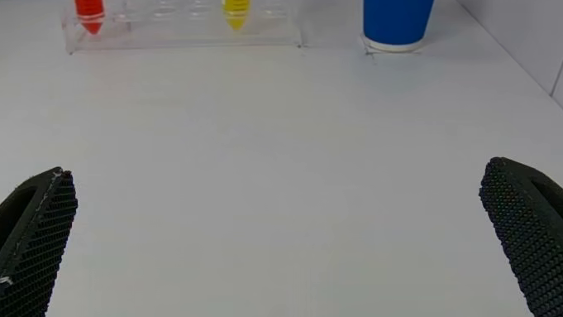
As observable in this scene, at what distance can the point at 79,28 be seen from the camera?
539mm

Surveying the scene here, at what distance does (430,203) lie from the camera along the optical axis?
0.345m

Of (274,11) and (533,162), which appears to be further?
(274,11)

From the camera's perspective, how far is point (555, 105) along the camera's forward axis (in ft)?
1.487

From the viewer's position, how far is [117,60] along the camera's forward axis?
20.36 inches

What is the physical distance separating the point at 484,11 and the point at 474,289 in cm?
39.2

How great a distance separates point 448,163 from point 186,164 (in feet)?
0.595

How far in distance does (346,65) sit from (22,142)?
29.1cm

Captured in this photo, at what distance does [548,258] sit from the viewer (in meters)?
0.100

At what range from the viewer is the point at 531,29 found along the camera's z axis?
497 millimetres

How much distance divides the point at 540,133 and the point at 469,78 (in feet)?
0.309

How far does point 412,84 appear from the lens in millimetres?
482

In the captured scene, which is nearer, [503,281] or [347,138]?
[503,281]

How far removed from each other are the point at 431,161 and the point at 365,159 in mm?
45

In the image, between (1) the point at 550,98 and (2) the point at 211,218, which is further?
(1) the point at 550,98

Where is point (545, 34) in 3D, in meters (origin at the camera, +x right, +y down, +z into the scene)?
(0.218, -0.102, 0.476)

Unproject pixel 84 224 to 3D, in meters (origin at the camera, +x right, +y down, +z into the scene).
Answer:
(-0.121, 0.040, 0.319)

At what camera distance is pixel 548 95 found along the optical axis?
46.8 cm

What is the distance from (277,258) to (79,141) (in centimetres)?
19.2

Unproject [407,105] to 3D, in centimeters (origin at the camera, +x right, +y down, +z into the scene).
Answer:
(10.0, -4.2, 45.1)

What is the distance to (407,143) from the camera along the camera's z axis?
403mm

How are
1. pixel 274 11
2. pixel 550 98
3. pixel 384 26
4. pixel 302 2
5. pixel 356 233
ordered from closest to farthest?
pixel 356 233, pixel 550 98, pixel 384 26, pixel 274 11, pixel 302 2

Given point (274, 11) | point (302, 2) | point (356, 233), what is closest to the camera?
point (356, 233)
